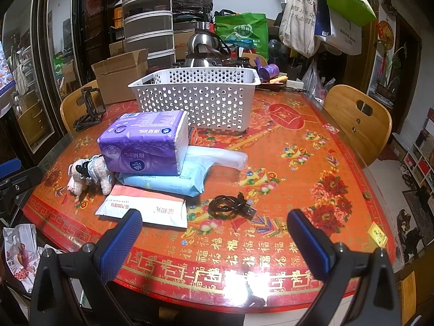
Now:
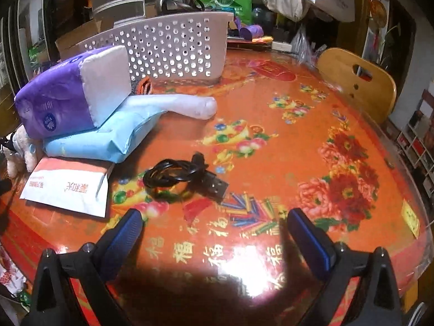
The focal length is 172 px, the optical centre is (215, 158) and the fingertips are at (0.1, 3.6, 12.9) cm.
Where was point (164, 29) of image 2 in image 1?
[210, 92]
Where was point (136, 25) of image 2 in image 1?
[187, 85]
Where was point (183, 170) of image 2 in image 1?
[231, 202]
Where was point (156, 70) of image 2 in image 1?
[200, 121]
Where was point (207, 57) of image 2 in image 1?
[240, 116]
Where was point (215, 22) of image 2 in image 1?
[247, 90]
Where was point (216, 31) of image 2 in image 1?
[247, 98]
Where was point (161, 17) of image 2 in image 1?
[207, 82]
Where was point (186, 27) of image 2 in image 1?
[226, 93]
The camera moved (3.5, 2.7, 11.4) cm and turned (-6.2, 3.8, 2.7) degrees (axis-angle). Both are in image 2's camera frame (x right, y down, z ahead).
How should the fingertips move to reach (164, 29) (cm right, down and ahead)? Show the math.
Match in image 1: (210, 92)
Lens distortion: too large to triangulate
Depth by eye ≈ 19.2 cm
Right of the camera ≈ -7.4 cm
Down from the camera ≈ -18.9 cm
From the fingertips = (right, down, depth) − fingertips = (-7.4, -18.9, 19.2) − (0.1, 3.6, 12.9) = (-7.5, -22.5, 6.3) cm
Would the fingertips close on that exact spot? no
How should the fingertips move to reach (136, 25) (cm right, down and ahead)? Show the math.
Match in image 1: (187, 85)
Lens distortion: too large to triangulate
Depth by eye ≈ 17.9 cm
Right of the camera ≈ -11.8 cm
Down from the camera ≈ -20.0 cm
From the fingertips = (right, down, depth) − fingertips = (-11.8, -20.0, 17.9) − (0.1, 3.6, 12.9) = (-11.9, -23.6, 5.0) cm
Would the fingertips close on that exact spot? no
